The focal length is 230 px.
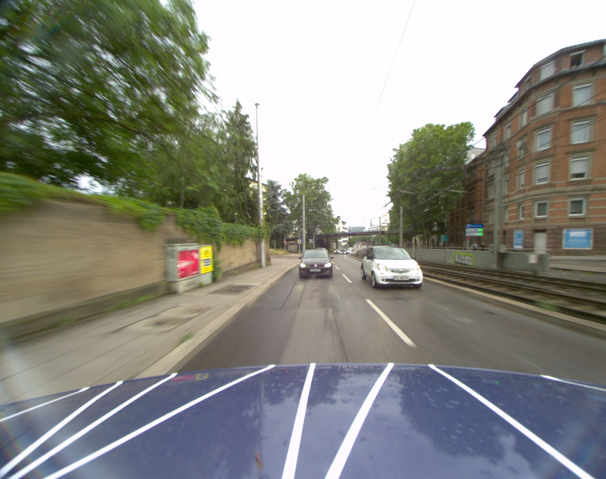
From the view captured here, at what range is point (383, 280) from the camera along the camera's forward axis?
29.2 feet

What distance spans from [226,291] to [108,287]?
3412mm

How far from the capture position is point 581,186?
20.3 metres

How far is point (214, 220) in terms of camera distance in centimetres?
931

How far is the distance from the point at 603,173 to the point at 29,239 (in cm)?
3556

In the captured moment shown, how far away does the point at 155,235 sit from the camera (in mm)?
6605

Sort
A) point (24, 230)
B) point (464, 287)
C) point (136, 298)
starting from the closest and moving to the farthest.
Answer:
1. point (24, 230)
2. point (136, 298)
3. point (464, 287)

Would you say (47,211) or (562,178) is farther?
(562,178)

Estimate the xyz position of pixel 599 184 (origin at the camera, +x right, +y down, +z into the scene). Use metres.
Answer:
(26.77, -4.91, 19.85)

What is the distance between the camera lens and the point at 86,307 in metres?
4.68

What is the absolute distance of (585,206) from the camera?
2042cm

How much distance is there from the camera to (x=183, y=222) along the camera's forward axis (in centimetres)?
763

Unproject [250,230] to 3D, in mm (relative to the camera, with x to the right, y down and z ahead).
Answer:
(-3150, -530, 14092)

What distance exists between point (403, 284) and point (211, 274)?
7573mm

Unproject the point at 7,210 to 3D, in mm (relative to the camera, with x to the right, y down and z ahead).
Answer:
(-4230, -400, 3536)

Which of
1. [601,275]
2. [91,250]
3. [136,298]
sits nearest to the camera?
[91,250]

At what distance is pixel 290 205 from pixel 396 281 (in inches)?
2437

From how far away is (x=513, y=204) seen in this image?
26442 mm

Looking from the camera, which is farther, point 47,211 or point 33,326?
point 47,211

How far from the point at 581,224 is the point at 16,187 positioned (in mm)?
34406

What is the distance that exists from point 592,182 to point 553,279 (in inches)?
741

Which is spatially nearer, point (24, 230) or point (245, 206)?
point (24, 230)

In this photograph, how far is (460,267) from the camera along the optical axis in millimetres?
16184
